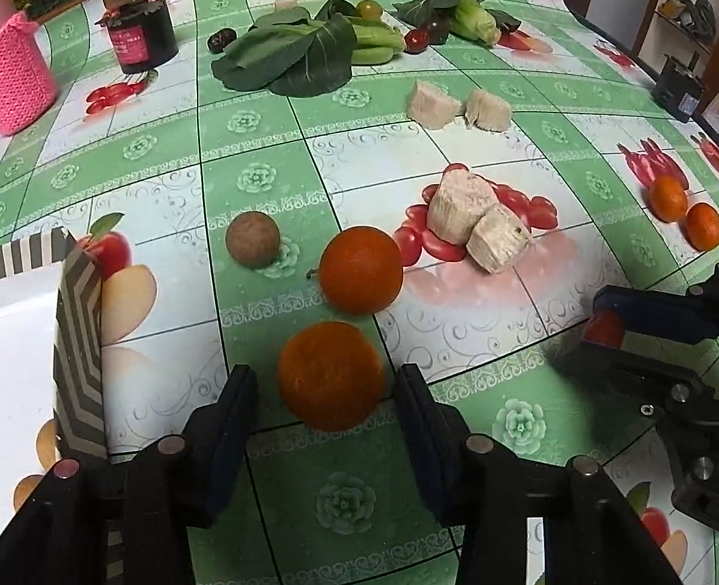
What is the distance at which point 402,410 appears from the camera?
0.351 ft

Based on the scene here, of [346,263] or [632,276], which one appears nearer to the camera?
[346,263]

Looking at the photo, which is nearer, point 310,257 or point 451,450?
point 451,450

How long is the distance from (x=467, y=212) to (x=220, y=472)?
126 mm

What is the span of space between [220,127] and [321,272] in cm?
13.1

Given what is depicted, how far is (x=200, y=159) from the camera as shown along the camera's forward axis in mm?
180

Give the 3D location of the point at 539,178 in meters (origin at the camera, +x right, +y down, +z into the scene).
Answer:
(0.103, -0.063, 0.185)

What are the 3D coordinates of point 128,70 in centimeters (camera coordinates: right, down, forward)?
(-19.7, -19.4, 23.4)

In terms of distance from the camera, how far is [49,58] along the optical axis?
259mm

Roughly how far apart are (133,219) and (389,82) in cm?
18.4

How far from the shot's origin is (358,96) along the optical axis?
21.1 centimetres

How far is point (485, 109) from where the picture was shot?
0.624ft

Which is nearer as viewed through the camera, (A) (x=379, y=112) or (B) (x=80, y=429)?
(B) (x=80, y=429)

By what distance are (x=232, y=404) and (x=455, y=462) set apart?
0.06 metres

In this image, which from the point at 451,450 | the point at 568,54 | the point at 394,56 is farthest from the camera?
the point at 568,54

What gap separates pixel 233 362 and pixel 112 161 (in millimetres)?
156

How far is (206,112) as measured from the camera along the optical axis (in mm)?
201

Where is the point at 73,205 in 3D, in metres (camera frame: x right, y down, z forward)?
(-0.163, -0.049, 0.162)

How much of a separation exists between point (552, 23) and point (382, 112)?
0.39 m

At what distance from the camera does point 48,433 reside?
0.283 ft

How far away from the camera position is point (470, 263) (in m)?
0.15

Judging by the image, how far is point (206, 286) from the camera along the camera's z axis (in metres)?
0.14

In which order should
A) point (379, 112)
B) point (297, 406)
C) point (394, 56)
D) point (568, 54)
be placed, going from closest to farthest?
point (297, 406), point (379, 112), point (394, 56), point (568, 54)
